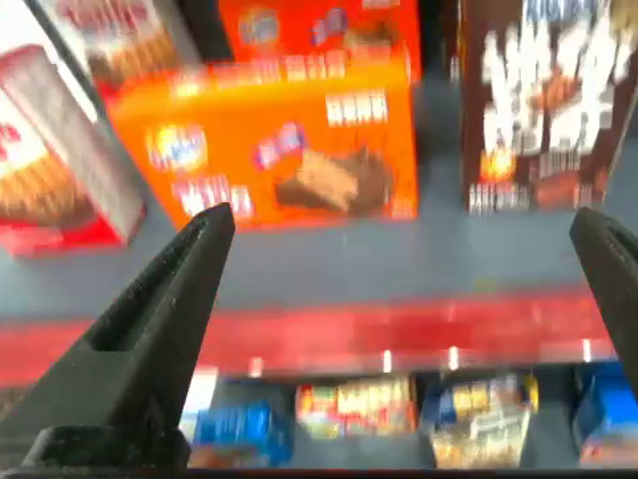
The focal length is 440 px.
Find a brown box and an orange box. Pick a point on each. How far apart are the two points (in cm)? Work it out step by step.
Brown box: at (556, 52), depth: about 21.0 cm
Orange box: at (271, 135), depth: about 24.9 cm
Gap across the image: about 15.0 cm
Depth gap = 24.9 - 21.0 = 3.9 cm
Straight-line distance = sqrt(gap across the image^2 + depth gap^2) = sqrt(15.0^2 + 3.9^2) = 15.5 cm
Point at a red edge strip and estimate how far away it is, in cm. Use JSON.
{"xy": [537, 326], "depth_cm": 23.3}
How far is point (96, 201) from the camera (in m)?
0.283
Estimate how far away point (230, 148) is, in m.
0.256
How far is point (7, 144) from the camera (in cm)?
24.8
